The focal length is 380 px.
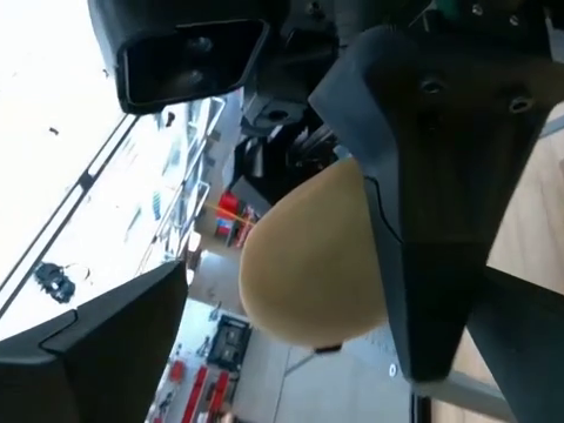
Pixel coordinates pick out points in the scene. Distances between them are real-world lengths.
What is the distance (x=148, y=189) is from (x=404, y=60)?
506.2cm

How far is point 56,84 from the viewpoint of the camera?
3.63 metres

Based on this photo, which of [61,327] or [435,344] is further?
[435,344]

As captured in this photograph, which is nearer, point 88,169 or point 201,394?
point 88,169

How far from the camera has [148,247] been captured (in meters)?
4.92

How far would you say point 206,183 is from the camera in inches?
198.65

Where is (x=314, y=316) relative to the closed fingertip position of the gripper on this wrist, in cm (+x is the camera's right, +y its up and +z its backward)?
(-0.3, -1.0, -0.1)

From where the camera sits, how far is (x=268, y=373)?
4612 mm

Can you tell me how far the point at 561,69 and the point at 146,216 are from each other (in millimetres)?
5080

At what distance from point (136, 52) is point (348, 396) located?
2969 mm

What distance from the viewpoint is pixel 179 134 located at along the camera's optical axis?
4.98m

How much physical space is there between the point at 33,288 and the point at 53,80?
202.1 cm

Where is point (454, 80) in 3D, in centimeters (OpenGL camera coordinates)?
(3.6, 2.7, -7.9)

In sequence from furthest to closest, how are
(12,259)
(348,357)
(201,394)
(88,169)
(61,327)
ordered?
(201,394)
(88,169)
(12,259)
(348,357)
(61,327)

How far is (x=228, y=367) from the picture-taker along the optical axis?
192.43 inches

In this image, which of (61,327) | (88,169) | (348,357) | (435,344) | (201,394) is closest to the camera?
(61,327)

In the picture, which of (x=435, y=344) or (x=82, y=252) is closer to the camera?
(x=435, y=344)

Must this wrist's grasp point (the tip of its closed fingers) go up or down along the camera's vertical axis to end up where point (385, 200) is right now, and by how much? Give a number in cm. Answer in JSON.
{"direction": "up", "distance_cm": 2.3}

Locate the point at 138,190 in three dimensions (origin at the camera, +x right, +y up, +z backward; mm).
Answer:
(-1774, 252, -4723)

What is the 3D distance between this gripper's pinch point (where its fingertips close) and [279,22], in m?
0.08

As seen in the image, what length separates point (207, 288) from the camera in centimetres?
494.2

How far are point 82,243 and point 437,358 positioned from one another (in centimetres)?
473.0

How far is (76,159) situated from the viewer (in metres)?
4.04

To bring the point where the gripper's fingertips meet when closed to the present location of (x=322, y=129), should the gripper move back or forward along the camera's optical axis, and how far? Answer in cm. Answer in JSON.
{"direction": "forward", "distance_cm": 4.5}

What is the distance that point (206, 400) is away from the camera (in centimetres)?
476.2

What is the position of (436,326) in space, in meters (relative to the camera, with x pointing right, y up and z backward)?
(0.038, -0.028, -0.092)

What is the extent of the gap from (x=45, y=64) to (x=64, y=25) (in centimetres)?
41.9
